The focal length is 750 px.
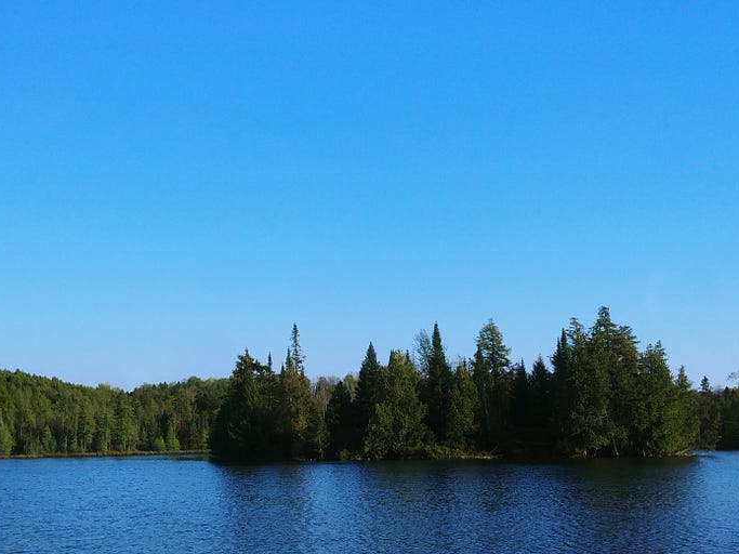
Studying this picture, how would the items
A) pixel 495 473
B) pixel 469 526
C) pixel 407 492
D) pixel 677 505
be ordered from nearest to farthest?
pixel 469 526 → pixel 677 505 → pixel 407 492 → pixel 495 473

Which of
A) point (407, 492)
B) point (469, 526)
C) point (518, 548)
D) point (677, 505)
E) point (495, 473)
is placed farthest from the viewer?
point (495, 473)

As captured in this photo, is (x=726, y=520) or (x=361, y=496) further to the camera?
(x=361, y=496)

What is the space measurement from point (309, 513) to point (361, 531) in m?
8.25

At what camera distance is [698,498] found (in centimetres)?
5039

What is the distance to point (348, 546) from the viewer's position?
3439cm

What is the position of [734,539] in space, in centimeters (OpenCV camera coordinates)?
(1624, 1174, 3495)

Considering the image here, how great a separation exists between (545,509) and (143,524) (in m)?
23.5

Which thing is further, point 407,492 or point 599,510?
point 407,492

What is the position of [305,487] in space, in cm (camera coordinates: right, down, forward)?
(-535, 1752, 6249)

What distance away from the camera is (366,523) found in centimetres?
4118

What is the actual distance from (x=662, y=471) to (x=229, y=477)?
42.0m

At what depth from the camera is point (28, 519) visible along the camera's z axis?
4519 centimetres

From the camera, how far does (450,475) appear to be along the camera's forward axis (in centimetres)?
7057

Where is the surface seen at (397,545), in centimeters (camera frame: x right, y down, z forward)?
(124, 1218, 3430)

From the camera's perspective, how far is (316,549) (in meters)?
34.0

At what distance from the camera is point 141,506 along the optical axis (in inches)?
2016

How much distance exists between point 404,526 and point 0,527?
23231 millimetres

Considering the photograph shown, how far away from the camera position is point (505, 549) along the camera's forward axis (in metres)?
33.1

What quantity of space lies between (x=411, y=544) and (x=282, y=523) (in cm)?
1034

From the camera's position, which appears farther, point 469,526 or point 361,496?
point 361,496

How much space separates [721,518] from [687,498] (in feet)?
30.9

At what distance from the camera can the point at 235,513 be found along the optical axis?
46.6 meters
